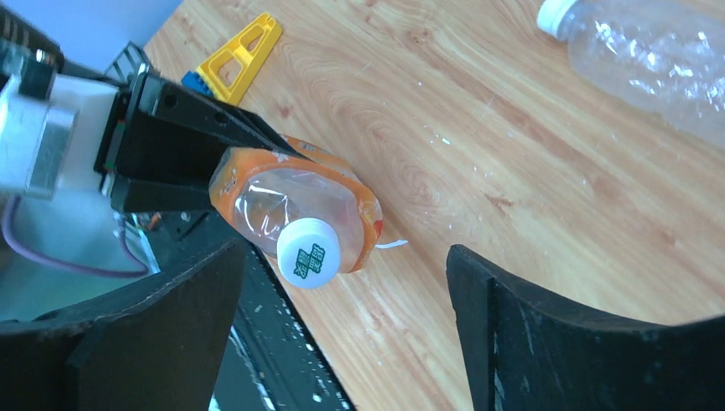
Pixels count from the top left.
depth from camera for the spot at (634,316)
~242 mm
How far back is the spot at (475,46) relative to the spot at (667,298), as seen by the camera?
~108 mm
What's the length of the vector from the spot at (198,360) to the spot at (538,223)?
~258 mm
Checking: how far is the spot at (667,298) from the spot at (634,316)?
~23 mm
what is distance of the spot at (211,265) to the camera
~118 mm
Find the depth of the spot at (446,53).
~358 mm
What distance separates the spot at (475,46) from the spot at (446,53)?
~28 mm
Which object, the spot at (198,360) or the spot at (538,223), has more distance to the camera?
the spot at (538,223)
